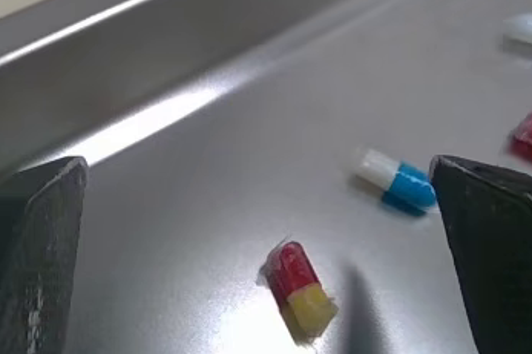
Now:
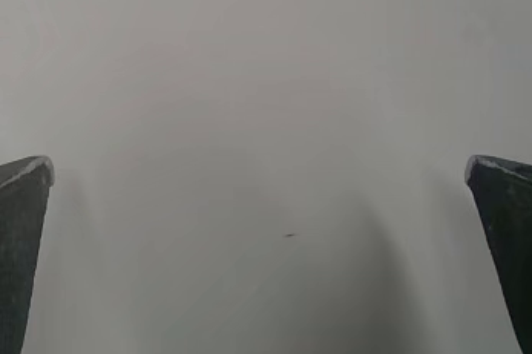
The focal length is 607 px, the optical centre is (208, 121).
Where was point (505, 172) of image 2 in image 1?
on the gripper
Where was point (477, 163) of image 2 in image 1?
on the gripper
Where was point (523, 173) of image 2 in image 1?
on the gripper
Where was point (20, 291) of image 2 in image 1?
on the gripper
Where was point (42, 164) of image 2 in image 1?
on the gripper
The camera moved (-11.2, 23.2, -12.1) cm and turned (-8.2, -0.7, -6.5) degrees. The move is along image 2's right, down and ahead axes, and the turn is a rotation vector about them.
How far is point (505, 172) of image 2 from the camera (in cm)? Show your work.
Match in image 1: it moves with the camera, so can't triangulate
Estimated depth ≈ 9.1 cm
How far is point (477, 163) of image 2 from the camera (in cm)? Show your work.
Match in image 1: it moves with the camera, so can't triangulate
Estimated depth ≈ 10.5 cm
